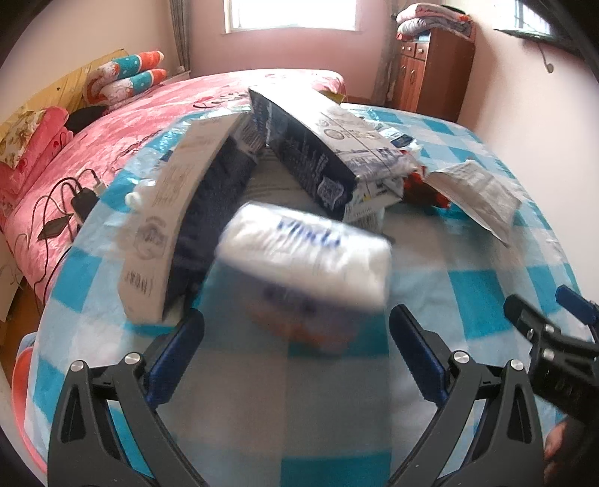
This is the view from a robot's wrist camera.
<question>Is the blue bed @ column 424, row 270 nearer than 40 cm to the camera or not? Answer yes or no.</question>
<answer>Blue bed not found</answer>
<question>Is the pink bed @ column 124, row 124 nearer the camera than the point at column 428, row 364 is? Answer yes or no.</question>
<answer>No</answer>
